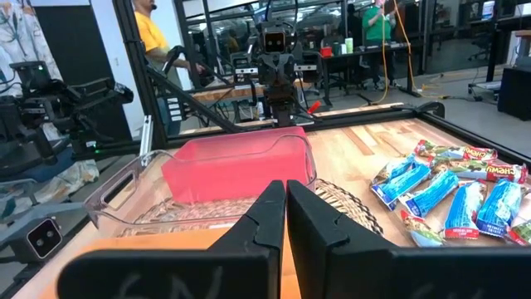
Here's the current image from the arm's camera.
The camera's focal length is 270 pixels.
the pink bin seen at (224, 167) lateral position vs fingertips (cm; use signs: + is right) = -7.3
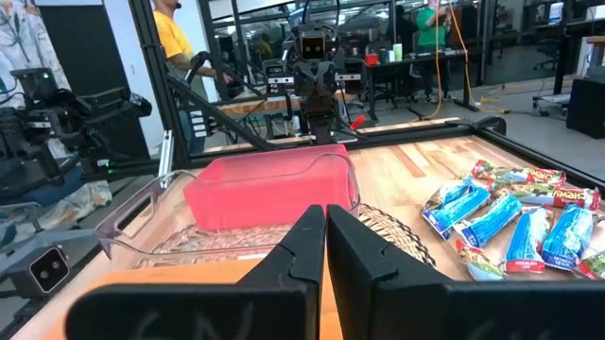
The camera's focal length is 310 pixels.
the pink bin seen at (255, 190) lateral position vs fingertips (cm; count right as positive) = -7.3
